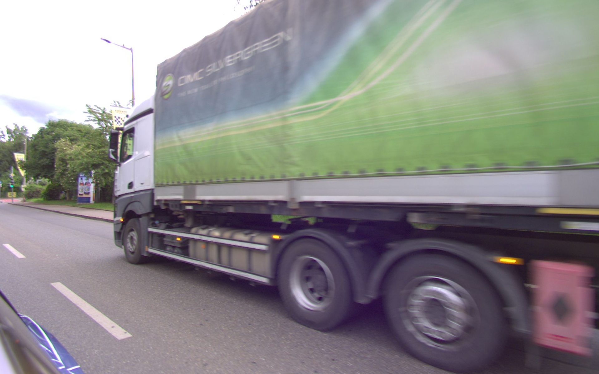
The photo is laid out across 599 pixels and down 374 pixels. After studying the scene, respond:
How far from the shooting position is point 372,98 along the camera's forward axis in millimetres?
3020

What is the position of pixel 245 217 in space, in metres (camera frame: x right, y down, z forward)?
(-0.84, 0.52, 5.35)

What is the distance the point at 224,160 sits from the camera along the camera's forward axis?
176 inches

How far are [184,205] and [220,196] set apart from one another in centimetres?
99

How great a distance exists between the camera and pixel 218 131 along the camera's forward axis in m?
4.50

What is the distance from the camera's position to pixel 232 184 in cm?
434

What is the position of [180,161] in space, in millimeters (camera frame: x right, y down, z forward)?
(-2030, -417, 5504)

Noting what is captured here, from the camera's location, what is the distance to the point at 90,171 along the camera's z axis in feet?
84.9

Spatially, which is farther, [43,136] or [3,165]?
[3,165]

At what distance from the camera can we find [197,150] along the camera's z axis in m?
4.90

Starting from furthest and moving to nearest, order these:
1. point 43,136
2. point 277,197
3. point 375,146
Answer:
1. point 43,136
2. point 277,197
3. point 375,146

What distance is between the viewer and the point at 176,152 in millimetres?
5479

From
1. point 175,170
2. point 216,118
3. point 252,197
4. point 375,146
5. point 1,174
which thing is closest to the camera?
point 375,146

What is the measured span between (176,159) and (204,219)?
1420mm

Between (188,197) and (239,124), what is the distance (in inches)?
66.0

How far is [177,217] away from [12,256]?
193 inches

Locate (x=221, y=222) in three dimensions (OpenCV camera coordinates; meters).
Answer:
(-1.13, 0.54, 4.81)

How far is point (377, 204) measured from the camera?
117 inches

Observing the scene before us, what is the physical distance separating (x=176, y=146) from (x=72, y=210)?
2776cm

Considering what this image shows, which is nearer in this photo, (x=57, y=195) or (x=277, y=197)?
(x=277, y=197)

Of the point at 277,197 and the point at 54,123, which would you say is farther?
the point at 54,123

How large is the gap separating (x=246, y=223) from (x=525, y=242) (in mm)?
3760

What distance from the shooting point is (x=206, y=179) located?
15.9ft
